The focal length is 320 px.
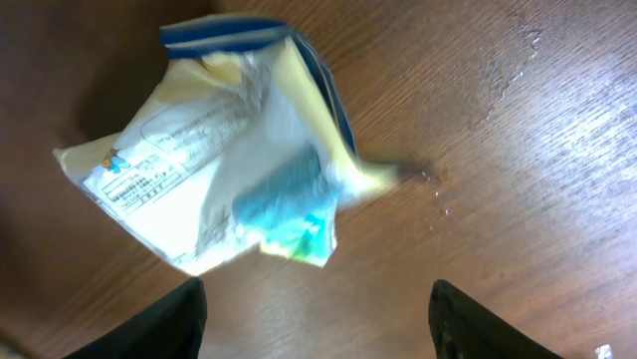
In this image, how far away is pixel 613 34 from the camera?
0.171m

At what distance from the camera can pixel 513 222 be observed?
226 mm

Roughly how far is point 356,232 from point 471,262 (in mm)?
91

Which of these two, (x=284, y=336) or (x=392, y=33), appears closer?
(x=392, y=33)

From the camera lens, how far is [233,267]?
281 mm

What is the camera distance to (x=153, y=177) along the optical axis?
168 millimetres

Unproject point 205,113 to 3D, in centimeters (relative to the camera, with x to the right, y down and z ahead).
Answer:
(-5.5, -3.2, 16.1)

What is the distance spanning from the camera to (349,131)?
0.211m

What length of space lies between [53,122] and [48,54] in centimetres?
5.0

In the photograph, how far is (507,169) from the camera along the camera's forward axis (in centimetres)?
21.0

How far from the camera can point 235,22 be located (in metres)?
0.186

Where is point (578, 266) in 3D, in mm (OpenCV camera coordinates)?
(194, 65, 235)

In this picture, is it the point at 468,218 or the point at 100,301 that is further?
the point at 100,301

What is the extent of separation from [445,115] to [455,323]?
0.151 metres

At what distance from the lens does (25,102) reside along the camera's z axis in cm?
23.6

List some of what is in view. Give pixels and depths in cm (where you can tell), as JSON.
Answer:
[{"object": "packet", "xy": [199, 150], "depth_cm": 16.6}, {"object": "teal box", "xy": [298, 228]}]

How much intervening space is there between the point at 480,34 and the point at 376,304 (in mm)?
216

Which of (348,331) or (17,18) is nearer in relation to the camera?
(17,18)
